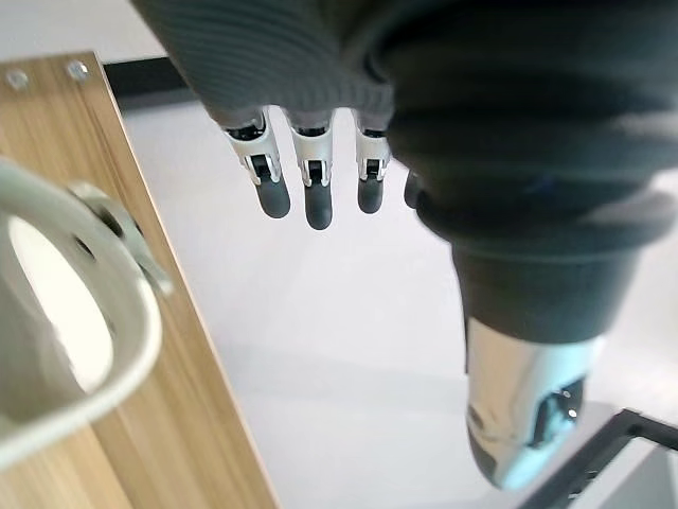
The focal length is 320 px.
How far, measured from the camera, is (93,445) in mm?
163

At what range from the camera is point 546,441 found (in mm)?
71

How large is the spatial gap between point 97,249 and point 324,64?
0.445 feet

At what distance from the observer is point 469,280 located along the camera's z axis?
0.203ft

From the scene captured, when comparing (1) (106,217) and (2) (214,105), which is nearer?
(2) (214,105)

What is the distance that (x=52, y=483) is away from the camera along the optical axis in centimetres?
13.6

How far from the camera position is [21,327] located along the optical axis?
143 mm

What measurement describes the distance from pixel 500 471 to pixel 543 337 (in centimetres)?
4.0

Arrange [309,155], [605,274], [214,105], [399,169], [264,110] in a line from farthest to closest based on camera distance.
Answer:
[399,169] > [309,155] > [264,110] > [214,105] > [605,274]

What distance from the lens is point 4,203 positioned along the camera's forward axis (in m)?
0.14

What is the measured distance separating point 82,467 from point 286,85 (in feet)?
0.67

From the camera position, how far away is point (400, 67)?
52mm

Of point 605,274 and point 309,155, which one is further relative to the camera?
point 309,155

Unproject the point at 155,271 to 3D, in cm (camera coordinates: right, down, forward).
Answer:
(-9.6, 0.5, 16.0)

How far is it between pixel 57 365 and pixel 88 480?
0.06 metres

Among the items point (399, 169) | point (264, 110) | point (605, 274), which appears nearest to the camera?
point (605, 274)

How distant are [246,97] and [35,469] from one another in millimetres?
171

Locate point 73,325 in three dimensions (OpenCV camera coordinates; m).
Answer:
(-0.129, 0.029, 0.151)

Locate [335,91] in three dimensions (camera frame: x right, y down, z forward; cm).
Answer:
(-0.3, -3.6, 6.9)

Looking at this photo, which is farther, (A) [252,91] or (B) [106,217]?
(B) [106,217]

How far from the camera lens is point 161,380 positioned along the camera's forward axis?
178 millimetres

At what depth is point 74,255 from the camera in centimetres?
14.3

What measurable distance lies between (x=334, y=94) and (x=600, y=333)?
0.07m
